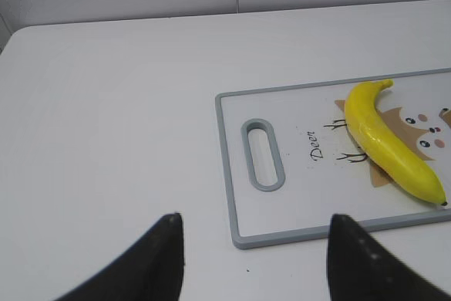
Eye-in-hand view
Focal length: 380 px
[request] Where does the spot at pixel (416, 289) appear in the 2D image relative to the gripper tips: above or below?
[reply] below
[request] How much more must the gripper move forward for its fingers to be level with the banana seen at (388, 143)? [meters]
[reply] approximately 0.288 meters
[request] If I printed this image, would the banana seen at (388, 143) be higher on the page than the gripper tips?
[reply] yes
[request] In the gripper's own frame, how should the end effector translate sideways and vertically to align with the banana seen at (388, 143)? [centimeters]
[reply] right 14.9 centimeters, down 7.4 centimeters
